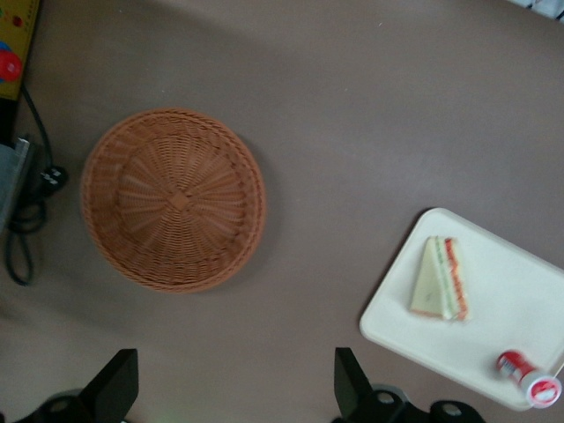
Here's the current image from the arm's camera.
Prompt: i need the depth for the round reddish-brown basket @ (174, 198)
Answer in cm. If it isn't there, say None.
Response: 57.1 cm

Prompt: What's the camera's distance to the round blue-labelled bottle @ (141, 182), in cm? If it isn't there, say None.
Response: None

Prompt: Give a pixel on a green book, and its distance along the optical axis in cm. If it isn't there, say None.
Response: None

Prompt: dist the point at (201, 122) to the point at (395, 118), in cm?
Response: 31.6 cm

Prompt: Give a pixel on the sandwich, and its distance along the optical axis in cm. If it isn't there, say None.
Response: (441, 278), 58.2 cm

